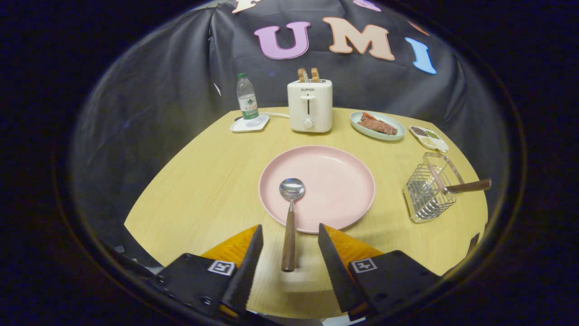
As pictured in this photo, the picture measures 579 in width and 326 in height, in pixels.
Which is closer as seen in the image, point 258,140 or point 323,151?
point 323,151

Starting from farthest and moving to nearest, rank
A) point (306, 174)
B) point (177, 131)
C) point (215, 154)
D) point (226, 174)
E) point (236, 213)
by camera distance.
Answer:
1. point (177, 131)
2. point (215, 154)
3. point (226, 174)
4. point (306, 174)
5. point (236, 213)

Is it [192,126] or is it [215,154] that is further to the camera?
[192,126]

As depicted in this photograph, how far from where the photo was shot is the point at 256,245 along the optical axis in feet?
0.353

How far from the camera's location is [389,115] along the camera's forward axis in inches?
22.63

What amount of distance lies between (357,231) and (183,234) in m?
0.311

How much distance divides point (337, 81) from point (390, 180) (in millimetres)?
624

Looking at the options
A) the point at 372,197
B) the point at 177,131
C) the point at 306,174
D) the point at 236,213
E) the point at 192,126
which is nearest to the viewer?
the point at 372,197

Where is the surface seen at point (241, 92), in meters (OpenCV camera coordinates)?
(-0.173, -0.298, 0.417)

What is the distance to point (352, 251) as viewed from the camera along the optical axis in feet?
0.290

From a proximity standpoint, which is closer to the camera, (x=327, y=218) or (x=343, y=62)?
(x=327, y=218)

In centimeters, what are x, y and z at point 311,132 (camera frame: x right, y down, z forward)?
(6.0, -13.2, 45.8)

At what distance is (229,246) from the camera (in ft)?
0.309

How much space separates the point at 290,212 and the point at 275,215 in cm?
3.3

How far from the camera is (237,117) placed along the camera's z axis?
0.659m

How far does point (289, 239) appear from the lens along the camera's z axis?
150 mm

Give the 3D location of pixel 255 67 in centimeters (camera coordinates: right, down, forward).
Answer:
(-20.1, -62.9, 59.7)

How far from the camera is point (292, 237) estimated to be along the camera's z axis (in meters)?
0.154

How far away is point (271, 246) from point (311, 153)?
0.790 ft

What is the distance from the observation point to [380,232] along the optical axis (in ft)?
0.632

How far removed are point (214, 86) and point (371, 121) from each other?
85.3cm

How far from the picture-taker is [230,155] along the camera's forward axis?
39.3 centimetres

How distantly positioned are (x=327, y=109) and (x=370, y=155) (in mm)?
185
